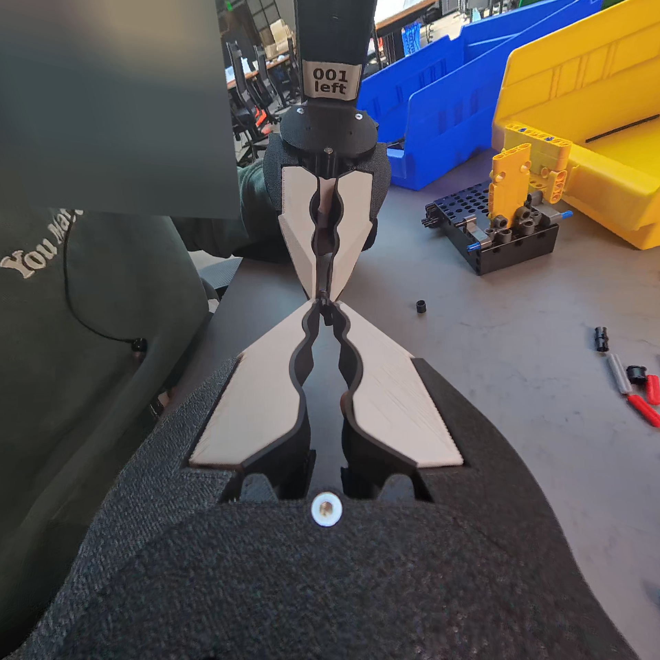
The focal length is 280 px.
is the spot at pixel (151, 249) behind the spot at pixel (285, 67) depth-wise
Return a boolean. False
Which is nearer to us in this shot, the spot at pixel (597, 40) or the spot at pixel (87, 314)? The spot at pixel (87, 314).
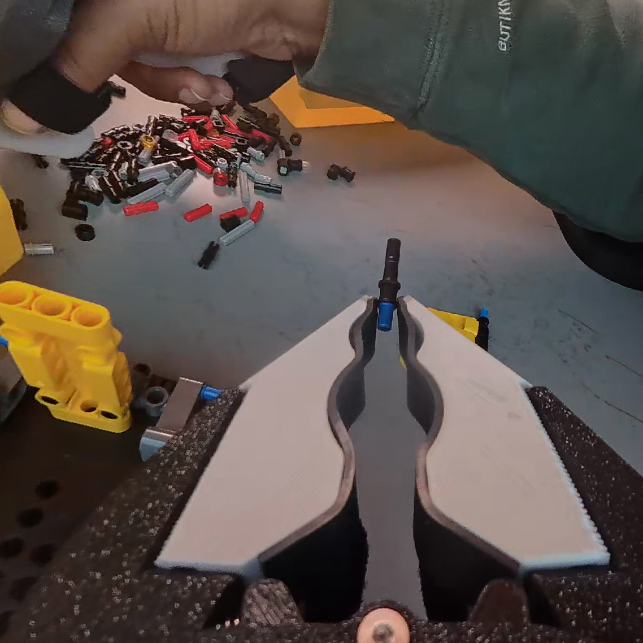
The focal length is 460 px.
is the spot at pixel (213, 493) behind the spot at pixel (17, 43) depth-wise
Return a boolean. False
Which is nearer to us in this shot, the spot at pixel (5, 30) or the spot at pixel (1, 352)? The spot at pixel (5, 30).
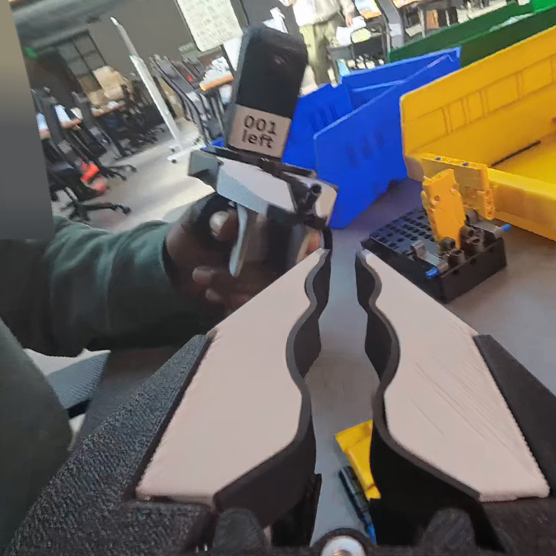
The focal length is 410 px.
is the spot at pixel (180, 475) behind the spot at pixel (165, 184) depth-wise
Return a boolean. False
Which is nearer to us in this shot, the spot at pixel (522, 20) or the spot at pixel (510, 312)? The spot at pixel (510, 312).
